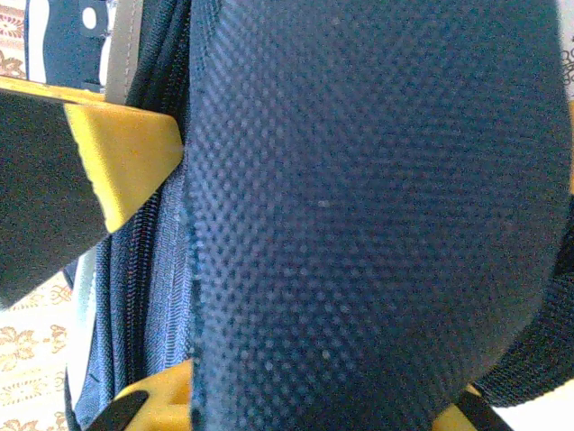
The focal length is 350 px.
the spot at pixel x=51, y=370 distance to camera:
22.2 inches
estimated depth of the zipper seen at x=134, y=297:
5.2 inches
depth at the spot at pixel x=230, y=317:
2.2 inches
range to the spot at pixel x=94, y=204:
3.6 inches
